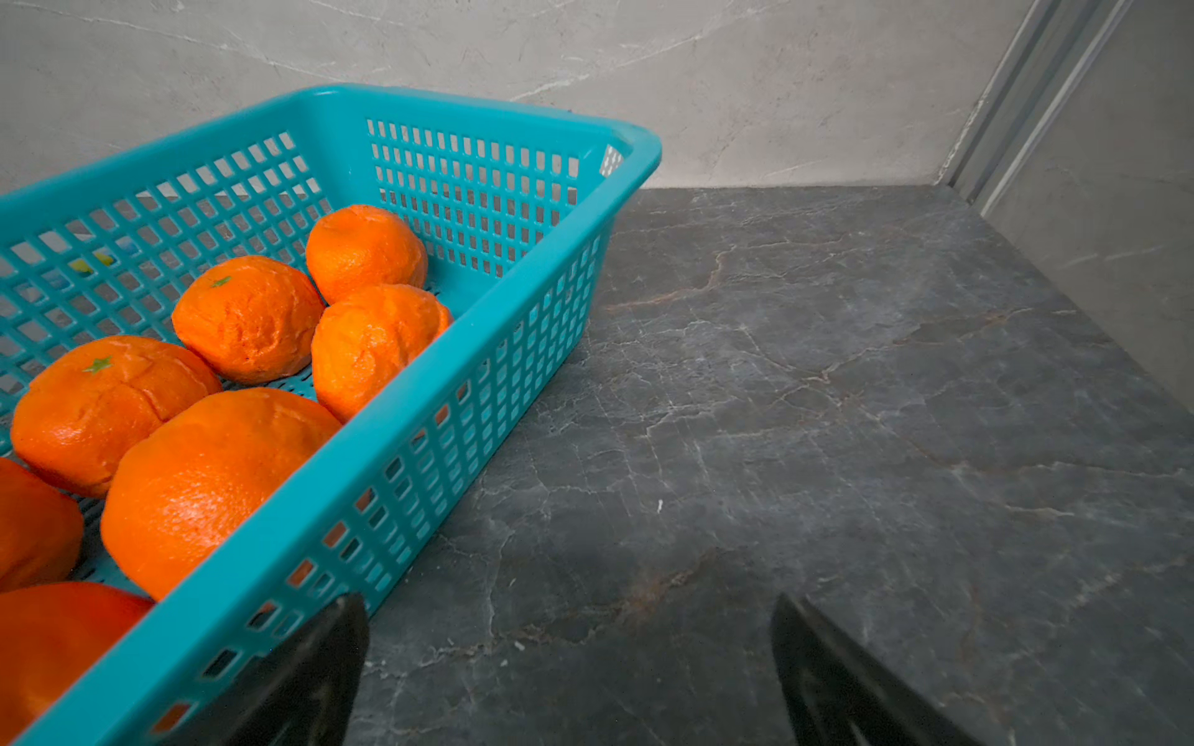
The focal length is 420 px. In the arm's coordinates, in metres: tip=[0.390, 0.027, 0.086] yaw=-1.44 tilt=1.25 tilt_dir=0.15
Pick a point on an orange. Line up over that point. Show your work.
Orange: pixel (246, 312)
Where the gripper would land: (588, 685)
Error right in the image ≈ -0.167 m
Error up in the image ≈ 0.134 m
Image right, in the arm's axes = (cos(yaw), sin(yaw)) = (cos(-1.44), sin(-1.44)) = (0.130, -0.991)
Image up, in the arm's axes = (-sin(yaw), cos(yaw)) = (0.991, 0.130)
Move = error right × image right + error up × image up = -0.167 × (0.130, -0.991) + 0.134 × (0.991, 0.130) = (0.111, 0.183) m
Target = tip + move = (0.390, 0.027) + (0.111, 0.183) = (0.501, 0.210) m
Length of the move = √(0.111² + 0.183²) = 0.214 m
Lined up before moving (within 0.02 m)? 0.214 ≥ 0.02, so no
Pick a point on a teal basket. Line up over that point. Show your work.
Teal basket: pixel (507, 182)
Where the gripper would land: (588, 685)
Error right in the image ≈ -0.044 m
Error up in the image ≈ 0.223 m
Image right, in the arm's axes = (cos(yaw), sin(yaw)) = (cos(-1.44), sin(-1.44)) = (0.130, -0.991)
Image up, in the arm's axes = (-sin(yaw), cos(yaw)) = (0.991, 0.130)
Move = error right × image right + error up × image up = -0.044 × (0.130, -0.991) + 0.223 × (0.991, 0.130) = (0.215, 0.073) m
Target = tip + move = (0.390, 0.027) + (0.215, 0.073) = (0.605, 0.100) m
Length of the move = √(0.215² + 0.073²) = 0.227 m
Lined up before moving (within 0.02 m)? 0.227 ≥ 0.02, so no
